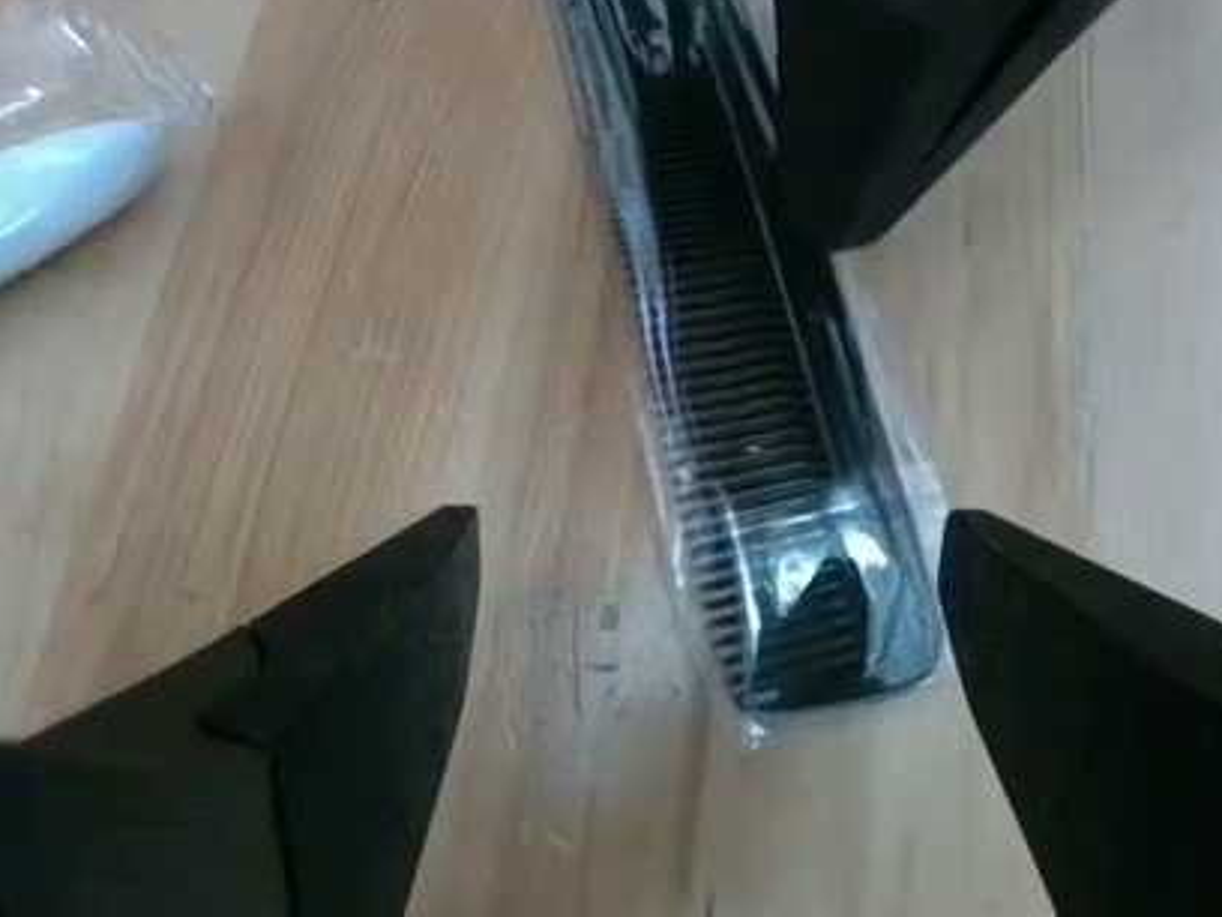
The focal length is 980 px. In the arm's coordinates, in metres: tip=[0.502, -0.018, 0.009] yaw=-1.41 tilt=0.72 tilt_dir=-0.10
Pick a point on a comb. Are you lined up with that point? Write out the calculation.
Comb: pixel (789, 510)
Where the gripper would land if lowered vertically: (677, 565)
Offset right in the image ~ 0.015 m
Offset up in the image ~ 0.008 m
Image right, in the arm's axes = (cos(yaw), sin(yaw)) = (cos(-1.41), sin(-1.41)) = (0.160, -0.987)
Image up, in the arm's axes = (-sin(yaw), cos(yaw)) = (0.987, 0.160)
Move = offset right * image right + offset up * image up = 0.015 * (0.160, -0.987) + 0.008 * (0.987, 0.160) = (0.010, -0.014) m
Target = tip + move = (0.502, -0.018) + (0.010, -0.014) = (0.512, -0.032) m
Length of the move = sqrt(0.010**2 + (-0.014)**2) = 0.017 m
Lined up (within 0.02 m)? 0.017 < 0.02, so yes
